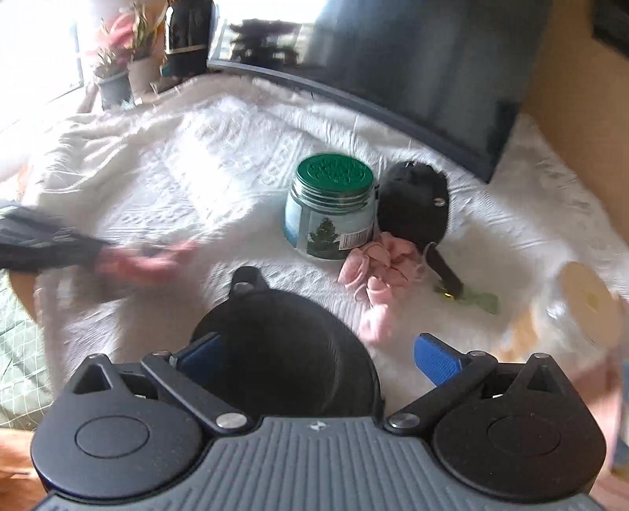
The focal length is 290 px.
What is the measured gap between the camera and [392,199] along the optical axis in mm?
240

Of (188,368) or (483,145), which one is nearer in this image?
(188,368)

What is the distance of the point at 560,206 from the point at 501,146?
0.380ft

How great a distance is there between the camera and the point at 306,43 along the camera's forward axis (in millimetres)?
323

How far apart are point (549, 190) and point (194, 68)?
807 mm

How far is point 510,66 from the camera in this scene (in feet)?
0.541

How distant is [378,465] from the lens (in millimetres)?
43

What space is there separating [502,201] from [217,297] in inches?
12.22

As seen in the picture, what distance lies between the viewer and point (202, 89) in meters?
0.440

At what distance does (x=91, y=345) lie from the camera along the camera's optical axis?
0.185 m

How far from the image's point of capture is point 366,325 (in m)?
0.221

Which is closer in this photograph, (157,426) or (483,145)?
(157,426)

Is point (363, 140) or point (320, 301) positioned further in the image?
point (363, 140)

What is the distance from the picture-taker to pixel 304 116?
1.183ft

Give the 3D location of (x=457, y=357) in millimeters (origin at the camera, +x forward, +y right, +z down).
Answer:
(87, 48, 31)

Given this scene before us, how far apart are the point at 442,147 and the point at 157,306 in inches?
12.15

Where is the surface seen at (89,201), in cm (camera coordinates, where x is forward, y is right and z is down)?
(28.9, -30.2, -8.6)

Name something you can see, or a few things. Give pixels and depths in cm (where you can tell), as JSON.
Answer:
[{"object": "black mesh cap", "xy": [283, 354]}, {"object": "black plush pouch", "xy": [413, 204], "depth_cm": 23.1}, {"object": "pink scrunchie", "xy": [374, 263], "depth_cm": 23.6}]
